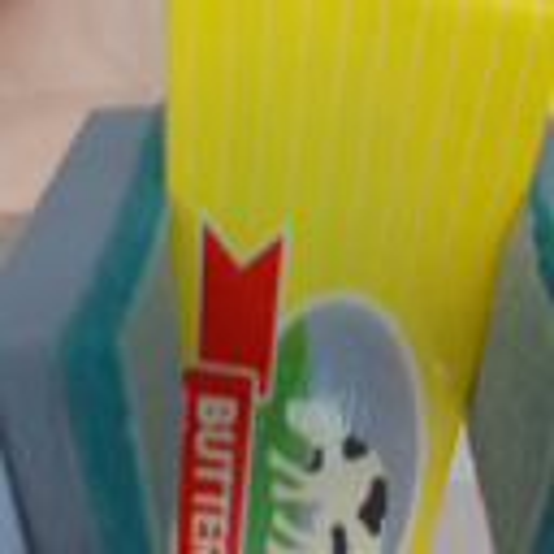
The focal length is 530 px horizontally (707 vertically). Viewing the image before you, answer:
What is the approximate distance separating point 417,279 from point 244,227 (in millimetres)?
22

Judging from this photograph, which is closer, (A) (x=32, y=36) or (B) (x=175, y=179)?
(B) (x=175, y=179)

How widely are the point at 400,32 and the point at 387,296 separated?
0.079ft

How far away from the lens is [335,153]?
0.199 feet

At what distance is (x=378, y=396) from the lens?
0.072m

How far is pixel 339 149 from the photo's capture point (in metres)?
0.060

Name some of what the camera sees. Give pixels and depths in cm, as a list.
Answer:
- yellow box (357, 196): 6.3 cm

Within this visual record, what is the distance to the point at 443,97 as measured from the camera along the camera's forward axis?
0.193ft

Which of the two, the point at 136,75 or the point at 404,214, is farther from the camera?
the point at 136,75

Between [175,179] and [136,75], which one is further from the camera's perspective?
[136,75]

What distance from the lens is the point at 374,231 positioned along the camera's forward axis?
64mm

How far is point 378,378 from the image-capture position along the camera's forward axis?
0.235 ft

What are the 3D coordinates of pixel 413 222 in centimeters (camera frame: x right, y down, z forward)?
(1.7, -0.5, 6.4)

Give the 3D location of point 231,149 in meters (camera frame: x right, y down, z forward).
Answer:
(-0.005, -0.011, 0.060)

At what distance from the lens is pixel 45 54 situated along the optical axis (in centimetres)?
15.9

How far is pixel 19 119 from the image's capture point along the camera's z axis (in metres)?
0.163
